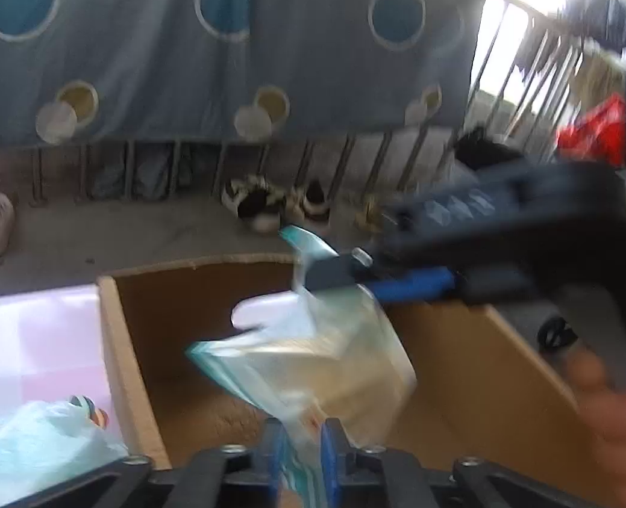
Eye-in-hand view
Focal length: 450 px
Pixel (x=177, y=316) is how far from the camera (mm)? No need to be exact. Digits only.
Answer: 309
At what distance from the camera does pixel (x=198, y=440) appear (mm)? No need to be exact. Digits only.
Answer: 295
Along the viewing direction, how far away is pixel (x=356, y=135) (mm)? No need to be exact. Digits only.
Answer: 1448
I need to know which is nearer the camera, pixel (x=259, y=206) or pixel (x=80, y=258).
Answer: pixel (x=80, y=258)
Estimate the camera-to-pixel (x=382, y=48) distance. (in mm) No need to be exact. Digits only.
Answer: 1291
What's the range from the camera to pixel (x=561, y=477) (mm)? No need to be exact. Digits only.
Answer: 269
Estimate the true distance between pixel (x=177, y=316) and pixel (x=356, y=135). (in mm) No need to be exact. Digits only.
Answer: 1245
